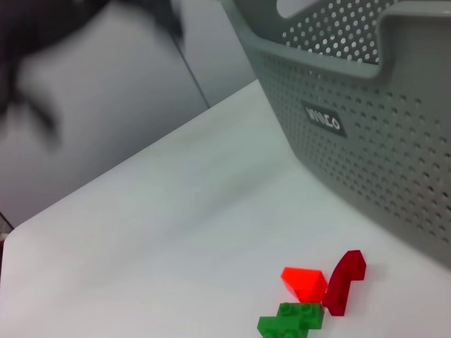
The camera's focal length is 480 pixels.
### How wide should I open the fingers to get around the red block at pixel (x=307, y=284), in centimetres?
3.0 cm

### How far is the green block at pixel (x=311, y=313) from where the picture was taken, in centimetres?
33.6 cm

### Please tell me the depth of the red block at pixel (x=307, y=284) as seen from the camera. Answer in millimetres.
355 mm

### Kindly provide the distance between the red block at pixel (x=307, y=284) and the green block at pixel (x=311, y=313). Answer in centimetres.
2.4 cm

